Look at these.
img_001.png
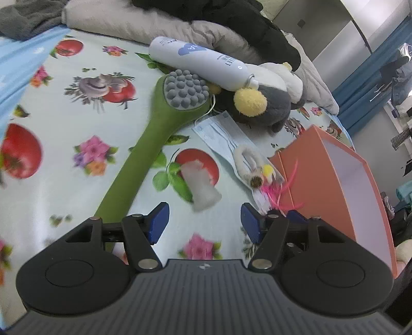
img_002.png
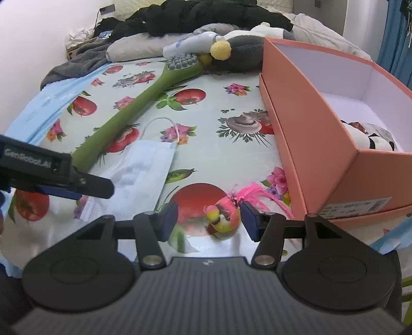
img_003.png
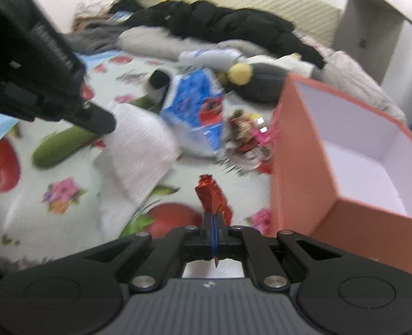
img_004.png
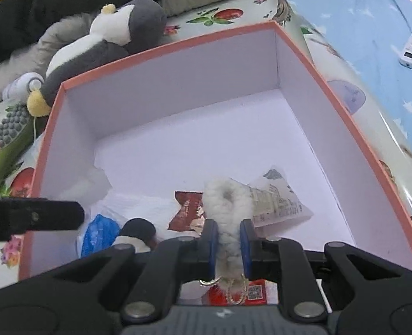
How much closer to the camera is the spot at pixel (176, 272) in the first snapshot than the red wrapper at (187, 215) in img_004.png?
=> 0.240 m
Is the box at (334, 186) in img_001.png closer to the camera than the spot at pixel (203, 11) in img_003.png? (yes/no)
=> yes
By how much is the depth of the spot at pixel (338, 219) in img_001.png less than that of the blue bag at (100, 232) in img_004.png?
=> 0.074 m
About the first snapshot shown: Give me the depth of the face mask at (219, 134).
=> 0.329 m
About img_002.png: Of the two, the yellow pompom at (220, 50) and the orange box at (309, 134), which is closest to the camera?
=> the orange box
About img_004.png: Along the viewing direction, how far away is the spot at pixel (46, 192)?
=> 0.273 m
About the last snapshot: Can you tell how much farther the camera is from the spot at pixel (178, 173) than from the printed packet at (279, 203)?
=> 0.087 m
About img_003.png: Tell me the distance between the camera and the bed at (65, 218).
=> 0.210 m
